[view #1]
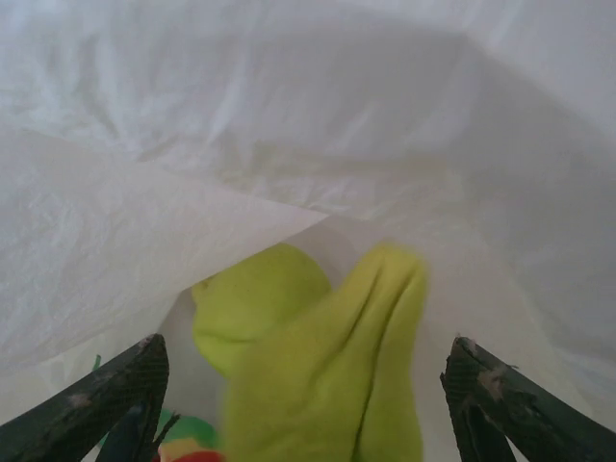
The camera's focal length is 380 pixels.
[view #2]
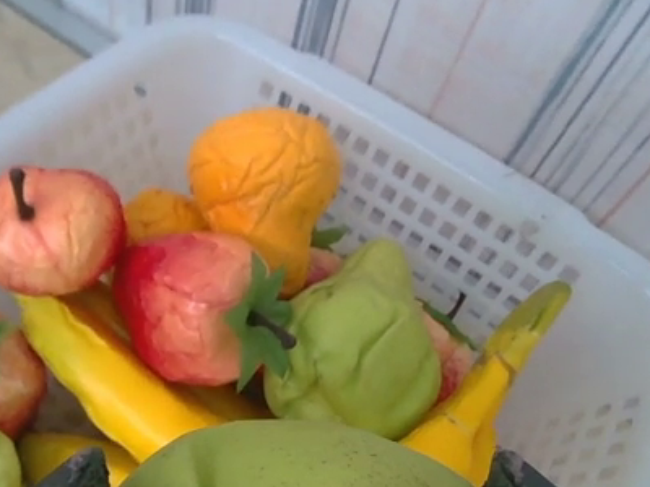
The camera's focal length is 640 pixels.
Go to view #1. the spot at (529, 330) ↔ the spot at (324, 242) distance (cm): 12.7
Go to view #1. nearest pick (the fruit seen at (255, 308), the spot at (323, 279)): fruit seen at (255, 308)
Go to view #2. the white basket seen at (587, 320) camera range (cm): 25.9
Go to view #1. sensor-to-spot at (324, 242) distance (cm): 24.7
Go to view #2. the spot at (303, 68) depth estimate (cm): 28.8
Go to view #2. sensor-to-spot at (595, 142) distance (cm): 30.5
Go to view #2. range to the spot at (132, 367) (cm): 22.3
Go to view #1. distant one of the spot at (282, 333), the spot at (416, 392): spot at (416, 392)
